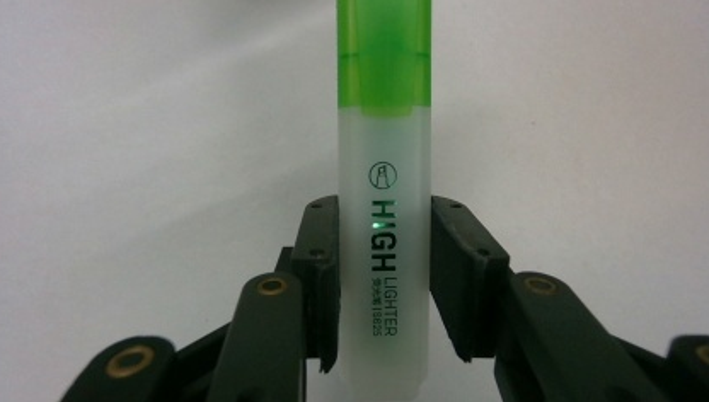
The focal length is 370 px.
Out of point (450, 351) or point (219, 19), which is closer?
point (450, 351)

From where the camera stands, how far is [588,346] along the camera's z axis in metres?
0.06

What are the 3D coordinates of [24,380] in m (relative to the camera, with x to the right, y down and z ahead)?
(-0.118, 0.064, 0.132)

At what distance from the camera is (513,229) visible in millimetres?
165

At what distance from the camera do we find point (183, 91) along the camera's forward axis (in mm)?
165

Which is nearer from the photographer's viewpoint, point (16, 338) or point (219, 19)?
point (16, 338)

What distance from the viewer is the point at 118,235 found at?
147 millimetres

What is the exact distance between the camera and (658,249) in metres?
0.17

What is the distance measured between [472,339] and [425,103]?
0.177 ft

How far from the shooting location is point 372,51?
0.08 m

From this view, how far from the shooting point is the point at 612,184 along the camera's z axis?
0.577ft

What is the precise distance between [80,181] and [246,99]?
7.6 cm

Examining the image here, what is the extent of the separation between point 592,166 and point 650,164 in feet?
0.10

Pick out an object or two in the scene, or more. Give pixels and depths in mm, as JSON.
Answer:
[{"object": "highlighter", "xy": [384, 201], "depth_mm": 88}]

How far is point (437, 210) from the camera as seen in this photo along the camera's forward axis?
9.5 cm

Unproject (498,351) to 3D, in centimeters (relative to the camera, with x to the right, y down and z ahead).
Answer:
(3.0, 3.1, 7.6)

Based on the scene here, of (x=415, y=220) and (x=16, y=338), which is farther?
(x=16, y=338)

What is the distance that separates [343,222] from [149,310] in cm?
9.8
